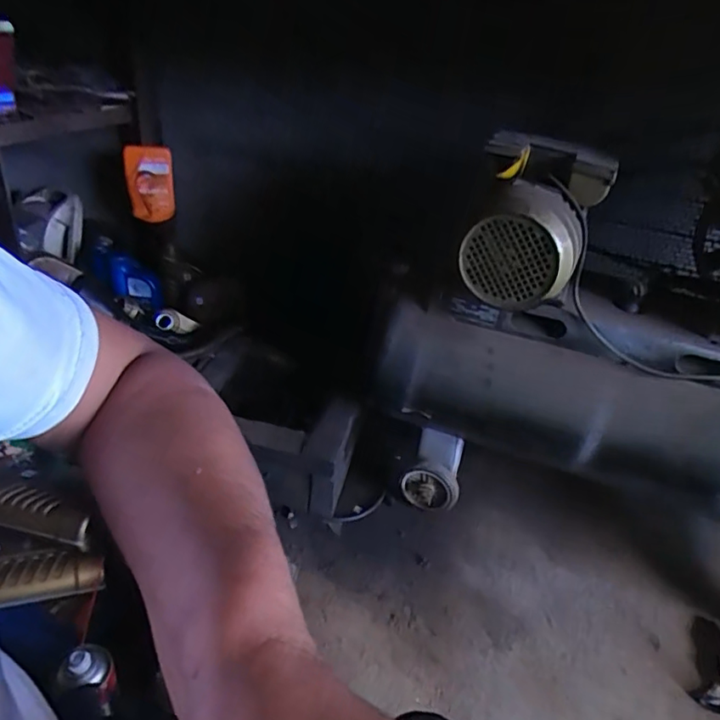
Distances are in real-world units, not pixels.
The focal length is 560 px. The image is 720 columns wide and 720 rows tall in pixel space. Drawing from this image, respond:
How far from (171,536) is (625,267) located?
102.3 cm

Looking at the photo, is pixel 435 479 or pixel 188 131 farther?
pixel 188 131

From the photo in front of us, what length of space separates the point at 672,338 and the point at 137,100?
1.322 m

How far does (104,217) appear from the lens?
1576mm

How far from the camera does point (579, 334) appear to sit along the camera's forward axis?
2.946ft

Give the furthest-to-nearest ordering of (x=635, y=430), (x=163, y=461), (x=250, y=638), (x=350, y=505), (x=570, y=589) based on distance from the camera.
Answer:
(x=350, y=505)
(x=570, y=589)
(x=635, y=430)
(x=163, y=461)
(x=250, y=638)

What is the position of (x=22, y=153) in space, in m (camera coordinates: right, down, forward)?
(-0.926, -0.567, 1.548)

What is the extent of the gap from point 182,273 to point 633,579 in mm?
1277

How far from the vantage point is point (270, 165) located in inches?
52.40

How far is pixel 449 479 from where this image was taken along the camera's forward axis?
105.3 centimetres

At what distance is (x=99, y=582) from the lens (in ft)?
2.601

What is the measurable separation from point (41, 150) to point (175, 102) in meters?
0.403

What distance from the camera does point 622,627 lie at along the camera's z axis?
3.133 feet

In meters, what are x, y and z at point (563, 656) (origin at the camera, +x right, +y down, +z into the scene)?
(0.326, 0.476, 0.905)

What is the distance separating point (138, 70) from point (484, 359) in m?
1.144

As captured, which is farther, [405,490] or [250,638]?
[405,490]

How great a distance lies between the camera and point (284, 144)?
4.182 feet

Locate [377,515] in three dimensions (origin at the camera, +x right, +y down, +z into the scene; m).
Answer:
(0.033, 0.298, 1.081)

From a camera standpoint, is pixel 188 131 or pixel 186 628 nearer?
pixel 186 628

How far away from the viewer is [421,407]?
990 millimetres

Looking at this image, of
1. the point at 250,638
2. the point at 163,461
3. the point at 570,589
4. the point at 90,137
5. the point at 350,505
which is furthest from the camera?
the point at 90,137

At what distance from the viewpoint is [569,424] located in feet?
2.991

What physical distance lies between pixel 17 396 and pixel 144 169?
1.280 m
